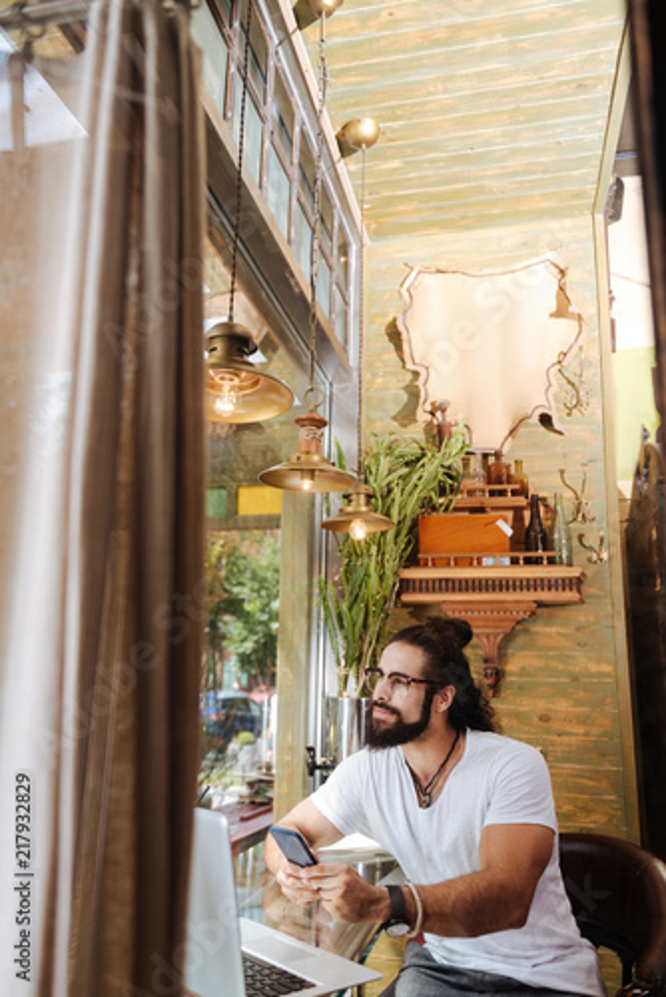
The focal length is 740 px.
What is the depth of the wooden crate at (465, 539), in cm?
315.4
